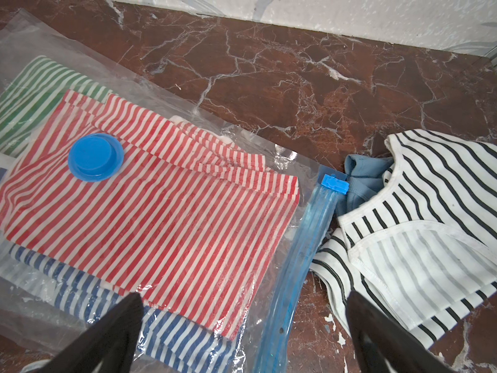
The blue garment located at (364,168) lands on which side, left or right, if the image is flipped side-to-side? left
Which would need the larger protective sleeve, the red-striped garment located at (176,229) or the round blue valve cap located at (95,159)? the red-striped garment
